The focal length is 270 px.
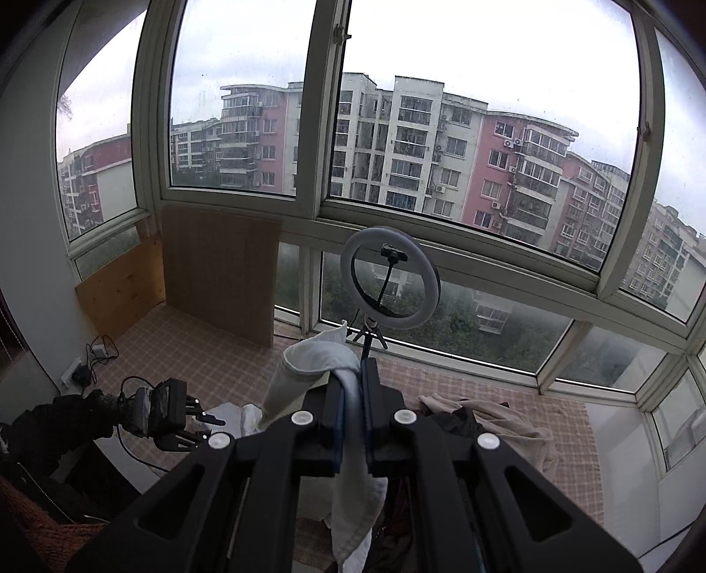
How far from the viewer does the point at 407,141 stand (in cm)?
59.1

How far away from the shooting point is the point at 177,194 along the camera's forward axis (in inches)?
31.44

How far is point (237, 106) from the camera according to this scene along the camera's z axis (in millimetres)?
614

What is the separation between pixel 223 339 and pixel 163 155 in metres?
0.74

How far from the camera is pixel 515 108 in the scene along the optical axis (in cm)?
45.5

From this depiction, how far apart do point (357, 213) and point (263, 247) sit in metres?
0.30

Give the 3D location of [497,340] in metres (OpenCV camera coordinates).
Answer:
(0.504, 0.161, 0.843)

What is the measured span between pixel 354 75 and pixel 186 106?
0.60 metres

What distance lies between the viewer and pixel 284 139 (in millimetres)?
646

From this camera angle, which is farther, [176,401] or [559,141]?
[559,141]

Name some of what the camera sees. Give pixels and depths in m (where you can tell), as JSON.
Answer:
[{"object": "wooden board", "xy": [221, 273], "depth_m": 0.844}, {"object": "white shirt", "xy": [318, 362]}]

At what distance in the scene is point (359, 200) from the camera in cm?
70.9

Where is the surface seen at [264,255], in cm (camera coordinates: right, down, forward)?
(-26.7, -11.5, 78.0)

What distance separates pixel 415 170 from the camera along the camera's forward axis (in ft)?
2.05

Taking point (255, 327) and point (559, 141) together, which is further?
point (255, 327)

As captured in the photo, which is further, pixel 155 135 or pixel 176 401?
pixel 155 135

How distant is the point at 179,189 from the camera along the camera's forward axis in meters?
0.79

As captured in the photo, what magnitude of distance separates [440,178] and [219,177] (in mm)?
683
